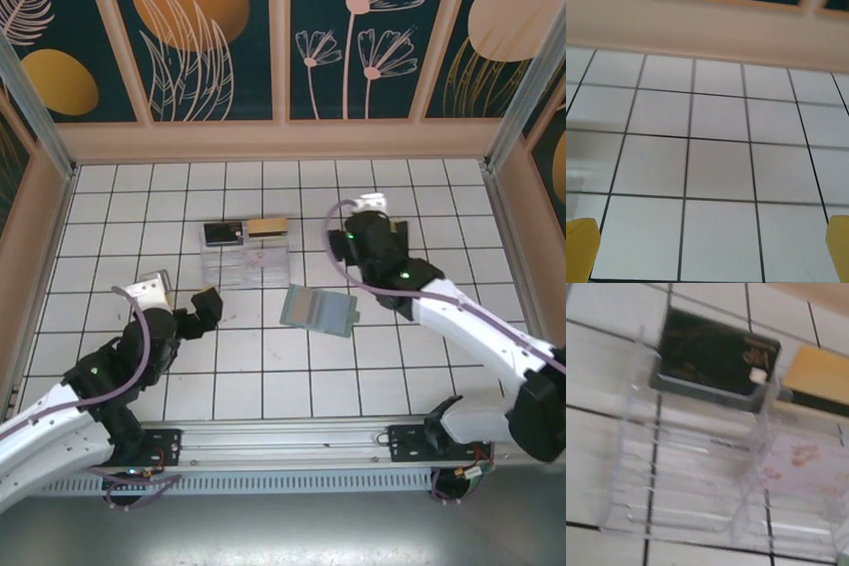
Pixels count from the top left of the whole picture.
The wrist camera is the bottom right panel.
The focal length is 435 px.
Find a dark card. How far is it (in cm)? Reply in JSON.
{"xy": [714, 364], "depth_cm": 29.9}
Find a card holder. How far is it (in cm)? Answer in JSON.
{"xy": [799, 517], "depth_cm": 37.5}
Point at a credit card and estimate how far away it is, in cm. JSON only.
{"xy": [834, 385], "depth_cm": 33.8}
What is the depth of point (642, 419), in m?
0.362
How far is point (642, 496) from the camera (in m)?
0.322
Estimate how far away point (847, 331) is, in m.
0.614
